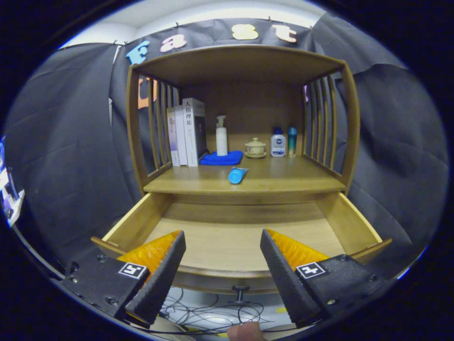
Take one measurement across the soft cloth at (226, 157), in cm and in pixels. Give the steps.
Real size ≈ 14.6 cm
Endpoints: (201, 159), (241, 157)
Size in pixels = √((241 - 201)² + (159 - 157)²) = 40 px
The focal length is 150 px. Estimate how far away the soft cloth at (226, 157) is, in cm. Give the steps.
Distance from the camera = focal length × real size / size in pixels = 150 × 14.6 / 40 = 54.8 cm
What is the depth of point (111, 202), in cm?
94.5
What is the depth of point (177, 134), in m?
0.49
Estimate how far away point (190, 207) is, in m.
0.47
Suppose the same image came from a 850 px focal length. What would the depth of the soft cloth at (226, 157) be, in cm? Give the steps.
Distance from the camera = focal length × real size / size in pixels = 850 × 14.6 / 40 = 310.2 cm
